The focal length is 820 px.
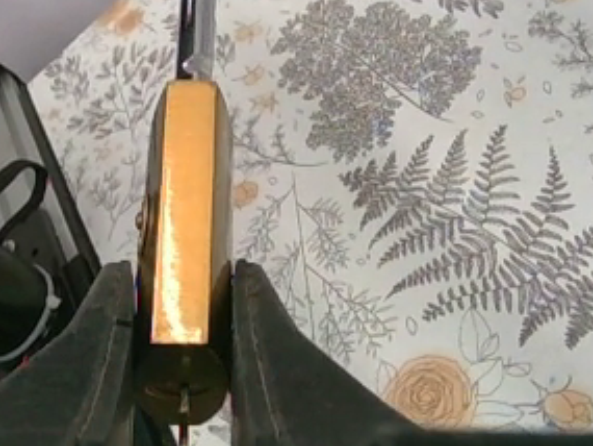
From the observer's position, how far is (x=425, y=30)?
472 mm

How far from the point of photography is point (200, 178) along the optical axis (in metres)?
0.125

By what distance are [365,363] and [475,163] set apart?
11.1 cm

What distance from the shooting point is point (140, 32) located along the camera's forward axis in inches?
24.96

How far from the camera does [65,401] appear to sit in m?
0.084

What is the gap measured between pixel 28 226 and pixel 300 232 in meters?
0.225

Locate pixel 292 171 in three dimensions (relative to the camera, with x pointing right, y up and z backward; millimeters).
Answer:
(-3, 29, -469)

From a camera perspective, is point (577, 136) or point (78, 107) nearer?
point (577, 136)

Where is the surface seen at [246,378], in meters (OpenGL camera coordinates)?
(-0.006, -0.018, -0.094)

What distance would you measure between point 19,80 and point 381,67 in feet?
1.219

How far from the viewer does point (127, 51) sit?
62.8 centimetres

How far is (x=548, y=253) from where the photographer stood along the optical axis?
36.6 centimetres

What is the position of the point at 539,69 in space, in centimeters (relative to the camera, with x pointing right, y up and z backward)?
(12.0, 7.6, -41.8)

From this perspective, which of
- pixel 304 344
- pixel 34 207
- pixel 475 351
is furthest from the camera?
pixel 34 207

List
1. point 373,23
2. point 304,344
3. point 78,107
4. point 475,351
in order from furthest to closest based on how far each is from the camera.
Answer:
point 78,107
point 373,23
point 475,351
point 304,344

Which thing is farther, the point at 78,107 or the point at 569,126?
the point at 78,107

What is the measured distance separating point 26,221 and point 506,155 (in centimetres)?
33.4

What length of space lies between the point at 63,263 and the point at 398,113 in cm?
23.7

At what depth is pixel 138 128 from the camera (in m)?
0.568

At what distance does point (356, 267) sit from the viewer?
41.2cm

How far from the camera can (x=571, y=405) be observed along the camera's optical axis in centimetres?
33.0

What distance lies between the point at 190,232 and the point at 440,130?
32.4 centimetres

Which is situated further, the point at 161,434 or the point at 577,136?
the point at 161,434
